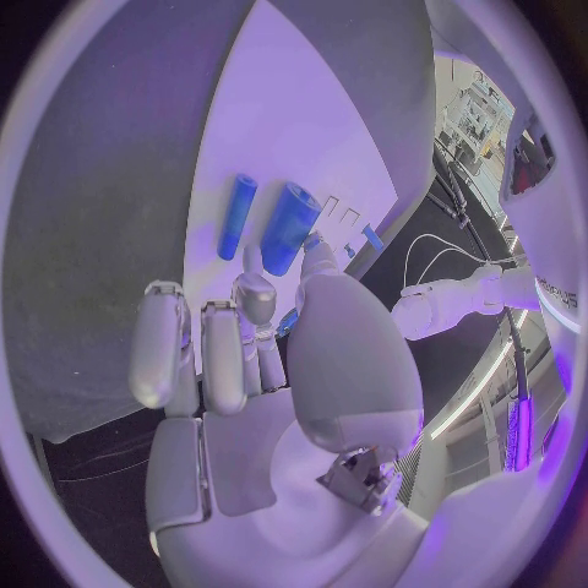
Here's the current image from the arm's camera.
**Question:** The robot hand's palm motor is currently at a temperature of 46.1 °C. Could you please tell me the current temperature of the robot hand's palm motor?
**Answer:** The palm motor is currently at 46.1 °C.

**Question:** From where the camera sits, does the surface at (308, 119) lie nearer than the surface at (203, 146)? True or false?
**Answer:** False.

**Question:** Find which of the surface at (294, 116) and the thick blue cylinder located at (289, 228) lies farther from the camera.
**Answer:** The thick blue cylinder located at (289, 228).

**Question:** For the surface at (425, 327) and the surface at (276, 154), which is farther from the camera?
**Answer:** The surface at (425, 327).

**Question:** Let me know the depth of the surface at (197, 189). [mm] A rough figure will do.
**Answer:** 79 millimetres.

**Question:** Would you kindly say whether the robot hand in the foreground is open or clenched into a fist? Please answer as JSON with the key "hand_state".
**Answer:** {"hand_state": "open"}

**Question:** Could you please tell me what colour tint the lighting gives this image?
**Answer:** A purple tint

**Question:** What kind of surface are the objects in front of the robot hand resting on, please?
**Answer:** A flat, pale tabletop

